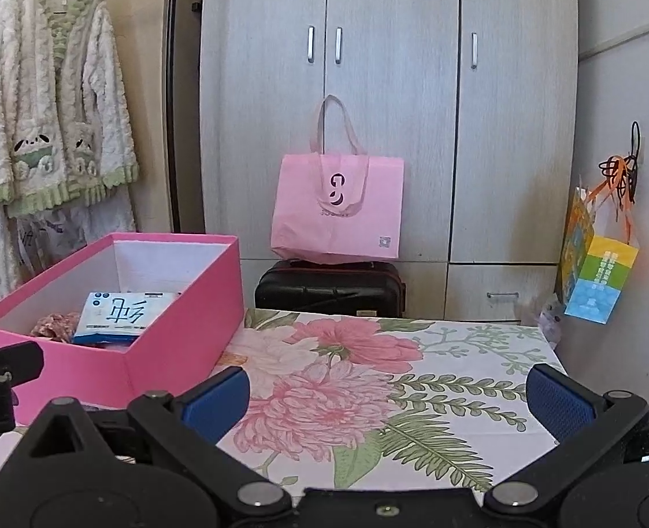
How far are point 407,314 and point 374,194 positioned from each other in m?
0.41

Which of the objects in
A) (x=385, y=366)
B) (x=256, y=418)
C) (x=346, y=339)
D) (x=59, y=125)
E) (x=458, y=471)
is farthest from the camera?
(x=59, y=125)

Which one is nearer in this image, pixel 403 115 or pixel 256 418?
pixel 256 418

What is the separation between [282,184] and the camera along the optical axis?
108.0cm

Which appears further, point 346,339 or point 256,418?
point 346,339

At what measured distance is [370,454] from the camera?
13.19 inches

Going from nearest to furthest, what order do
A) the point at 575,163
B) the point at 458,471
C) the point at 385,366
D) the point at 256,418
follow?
the point at 458,471
the point at 256,418
the point at 385,366
the point at 575,163

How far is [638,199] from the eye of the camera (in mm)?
710

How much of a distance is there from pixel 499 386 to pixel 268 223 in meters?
0.90

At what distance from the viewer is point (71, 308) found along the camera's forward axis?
1.562ft

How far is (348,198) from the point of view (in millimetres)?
1048

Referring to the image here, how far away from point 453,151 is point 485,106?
154 millimetres

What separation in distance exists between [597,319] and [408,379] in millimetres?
590

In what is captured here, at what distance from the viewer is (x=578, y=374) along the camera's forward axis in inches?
38.01

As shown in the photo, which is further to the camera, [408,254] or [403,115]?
[408,254]

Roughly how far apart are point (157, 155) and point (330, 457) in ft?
3.99

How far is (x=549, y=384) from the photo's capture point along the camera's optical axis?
0.11m

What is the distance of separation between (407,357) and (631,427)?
424mm

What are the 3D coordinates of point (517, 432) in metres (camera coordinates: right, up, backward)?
(0.172, -0.155, -0.344)

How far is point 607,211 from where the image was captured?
751mm

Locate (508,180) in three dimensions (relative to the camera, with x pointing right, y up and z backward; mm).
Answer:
(503, 234, -1098)

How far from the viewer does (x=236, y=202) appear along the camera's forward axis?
1.20m

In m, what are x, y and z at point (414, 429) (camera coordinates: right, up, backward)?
(0.078, -0.149, -0.361)
